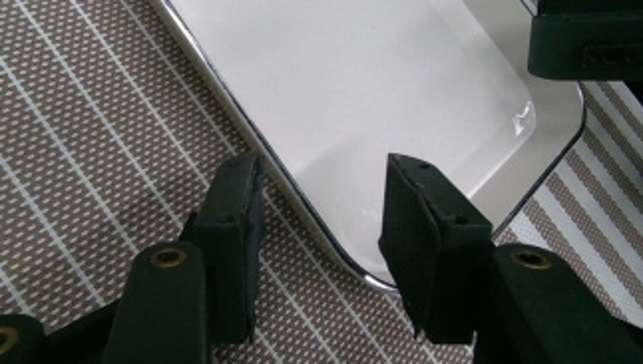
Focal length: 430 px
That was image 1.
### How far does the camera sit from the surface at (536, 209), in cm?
roughly 18.2 cm

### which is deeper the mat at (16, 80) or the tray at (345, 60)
the tray

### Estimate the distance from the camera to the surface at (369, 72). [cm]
roughly 16.3 cm

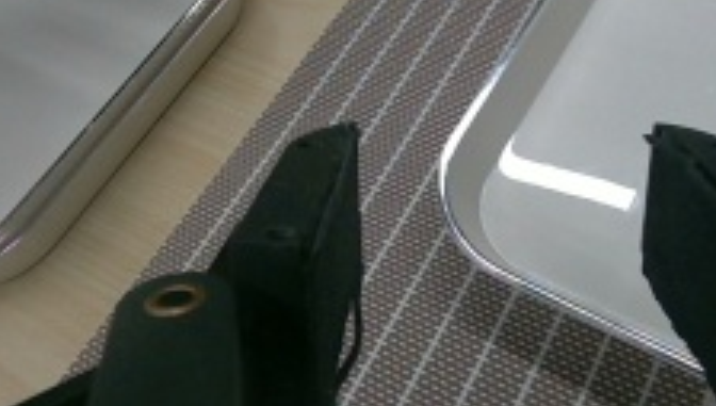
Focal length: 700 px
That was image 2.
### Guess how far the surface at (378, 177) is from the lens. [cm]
roughly 20.8 cm

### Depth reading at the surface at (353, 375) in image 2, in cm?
roughly 18.3 cm

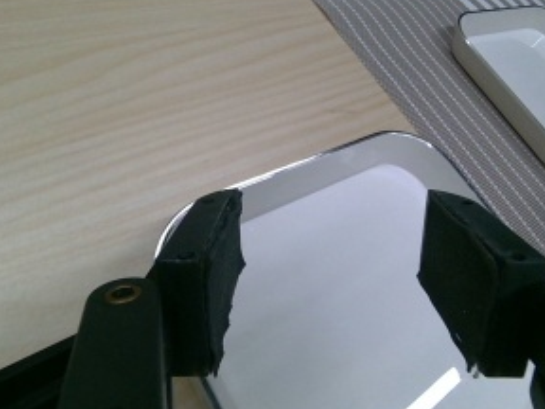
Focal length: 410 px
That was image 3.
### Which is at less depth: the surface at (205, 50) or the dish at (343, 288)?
the dish at (343, 288)

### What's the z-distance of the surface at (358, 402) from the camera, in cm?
roughly 15.2 cm

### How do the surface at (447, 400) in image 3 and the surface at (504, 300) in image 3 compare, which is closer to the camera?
the surface at (504, 300) in image 3

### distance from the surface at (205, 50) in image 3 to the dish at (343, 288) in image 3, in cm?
roughly 15.0 cm

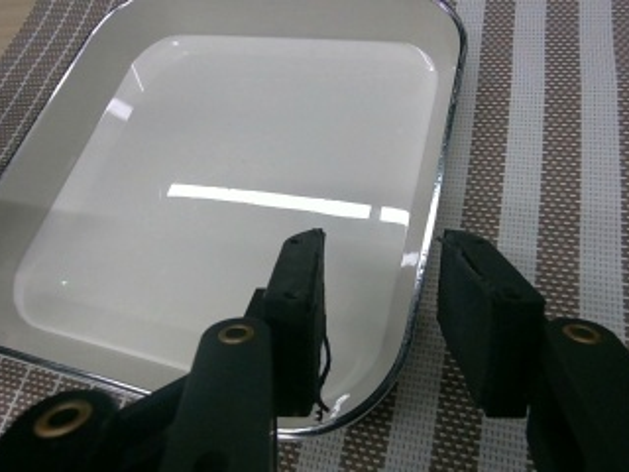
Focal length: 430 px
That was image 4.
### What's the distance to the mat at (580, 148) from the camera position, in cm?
roughly 13.0 cm

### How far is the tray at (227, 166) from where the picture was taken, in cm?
roughly 16.1 cm

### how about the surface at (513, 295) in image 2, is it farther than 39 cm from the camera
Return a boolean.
false

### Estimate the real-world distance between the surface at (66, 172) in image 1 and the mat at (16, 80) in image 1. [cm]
roughly 2.7 cm

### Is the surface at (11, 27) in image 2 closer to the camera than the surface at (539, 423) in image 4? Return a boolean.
false

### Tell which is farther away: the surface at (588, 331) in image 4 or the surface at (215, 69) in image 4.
the surface at (215, 69) in image 4

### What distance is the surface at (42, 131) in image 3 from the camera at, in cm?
roughly 18.0 cm

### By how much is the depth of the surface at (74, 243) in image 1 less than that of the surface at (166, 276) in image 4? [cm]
4.9 cm

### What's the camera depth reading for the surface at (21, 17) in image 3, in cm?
roughly 20.8 cm

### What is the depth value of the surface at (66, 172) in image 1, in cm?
roughly 10.2 cm

